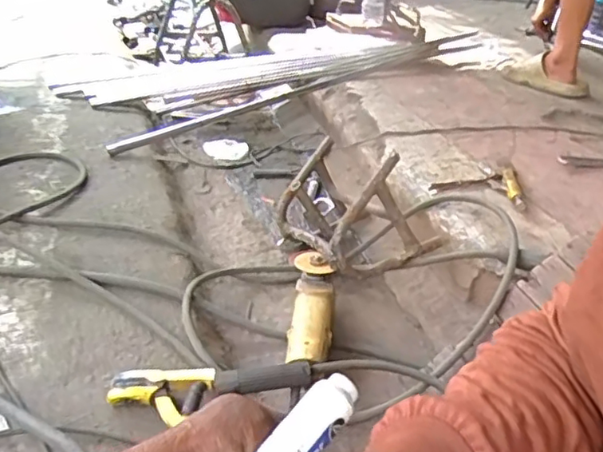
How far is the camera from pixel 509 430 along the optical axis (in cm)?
27.5

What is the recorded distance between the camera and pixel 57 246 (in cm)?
102.2

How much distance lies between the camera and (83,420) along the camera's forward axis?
724 millimetres

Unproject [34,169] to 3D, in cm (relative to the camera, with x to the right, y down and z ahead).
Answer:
(-55.2, -11.9, 126.8)

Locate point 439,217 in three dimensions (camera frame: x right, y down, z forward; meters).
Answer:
(0.257, -0.016, 1.065)

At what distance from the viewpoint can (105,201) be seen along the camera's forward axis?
3.843 feet

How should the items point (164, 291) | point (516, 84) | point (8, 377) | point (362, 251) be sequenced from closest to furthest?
point (8, 377), point (164, 291), point (362, 251), point (516, 84)

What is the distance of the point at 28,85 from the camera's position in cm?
176.6

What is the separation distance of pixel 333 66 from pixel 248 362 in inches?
46.27

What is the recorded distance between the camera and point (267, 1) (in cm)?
218.1

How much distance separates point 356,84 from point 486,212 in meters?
0.792

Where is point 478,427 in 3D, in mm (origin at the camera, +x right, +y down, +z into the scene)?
(78, 89, 254)

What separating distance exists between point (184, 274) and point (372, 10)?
4.529ft

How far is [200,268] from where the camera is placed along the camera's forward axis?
106.5 centimetres

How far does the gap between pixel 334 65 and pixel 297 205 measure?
709 mm

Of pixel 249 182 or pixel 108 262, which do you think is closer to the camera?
pixel 108 262

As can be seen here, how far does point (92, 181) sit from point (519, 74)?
129.2cm

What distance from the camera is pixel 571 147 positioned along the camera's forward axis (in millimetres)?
1369

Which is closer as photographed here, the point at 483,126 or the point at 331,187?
the point at 331,187

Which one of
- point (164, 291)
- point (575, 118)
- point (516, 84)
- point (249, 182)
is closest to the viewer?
point (164, 291)

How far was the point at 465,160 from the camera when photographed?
1251 millimetres

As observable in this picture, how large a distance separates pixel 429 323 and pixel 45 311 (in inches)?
23.70

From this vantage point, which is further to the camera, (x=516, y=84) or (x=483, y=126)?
(x=516, y=84)
